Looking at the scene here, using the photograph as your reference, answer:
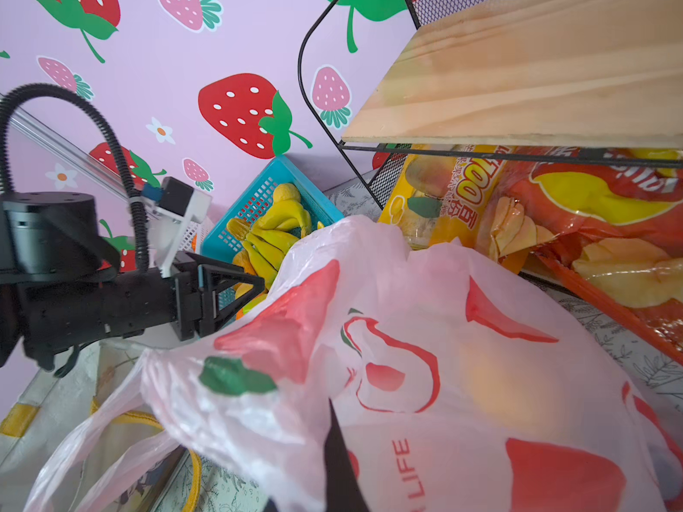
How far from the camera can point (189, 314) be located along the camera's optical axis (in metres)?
0.246

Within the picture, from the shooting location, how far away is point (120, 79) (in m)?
0.514

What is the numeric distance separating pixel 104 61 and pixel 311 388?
2.282 ft

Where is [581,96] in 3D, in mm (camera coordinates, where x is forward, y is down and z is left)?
(163, -79, -125)

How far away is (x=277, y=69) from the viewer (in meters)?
0.455

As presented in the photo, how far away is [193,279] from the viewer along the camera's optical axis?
255mm

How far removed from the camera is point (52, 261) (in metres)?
0.186

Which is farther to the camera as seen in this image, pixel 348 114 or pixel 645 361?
pixel 348 114

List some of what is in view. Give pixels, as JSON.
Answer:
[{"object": "pink bag", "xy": [445, 311]}]

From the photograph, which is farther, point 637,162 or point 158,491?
point 158,491

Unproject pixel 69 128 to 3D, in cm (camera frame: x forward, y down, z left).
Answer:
(63.2, -28.7, 65.1)

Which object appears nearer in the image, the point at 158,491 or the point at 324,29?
the point at 324,29

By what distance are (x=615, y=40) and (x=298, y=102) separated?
0.421m

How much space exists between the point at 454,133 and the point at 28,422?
2.165ft

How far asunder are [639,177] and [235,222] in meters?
0.521

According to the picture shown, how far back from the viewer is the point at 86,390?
440 millimetres

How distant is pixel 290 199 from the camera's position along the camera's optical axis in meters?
0.552

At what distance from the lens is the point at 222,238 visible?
61.1 centimetres
